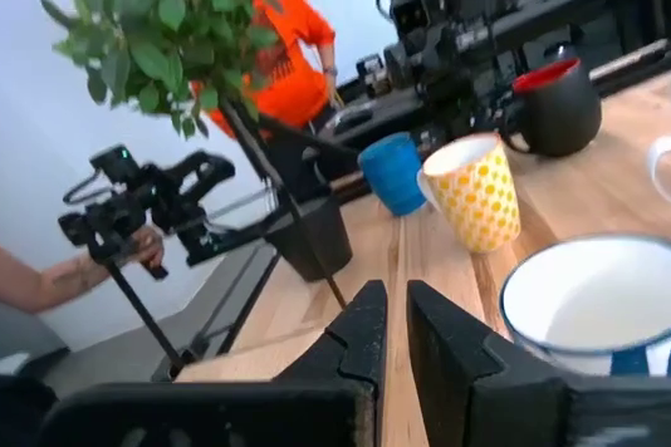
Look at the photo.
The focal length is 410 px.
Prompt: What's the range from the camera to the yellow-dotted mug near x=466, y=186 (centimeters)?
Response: 39.9 cm

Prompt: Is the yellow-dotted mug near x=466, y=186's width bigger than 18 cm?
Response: no

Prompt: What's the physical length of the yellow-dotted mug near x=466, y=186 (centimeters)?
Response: 12.6 cm

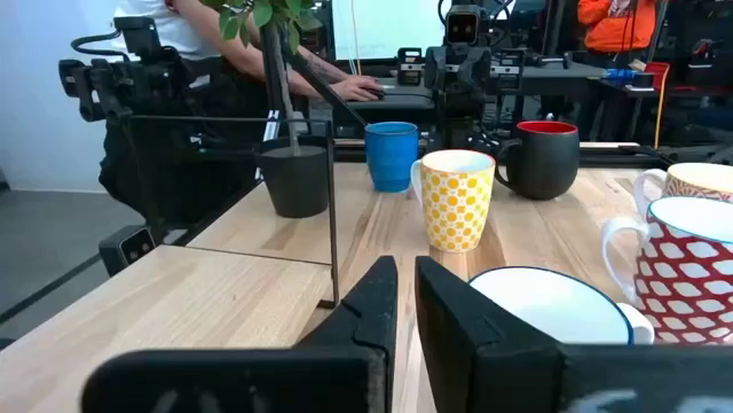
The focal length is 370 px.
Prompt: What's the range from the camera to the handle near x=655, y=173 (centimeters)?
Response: 40.5 cm

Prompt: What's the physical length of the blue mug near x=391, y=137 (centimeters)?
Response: 11.9 cm

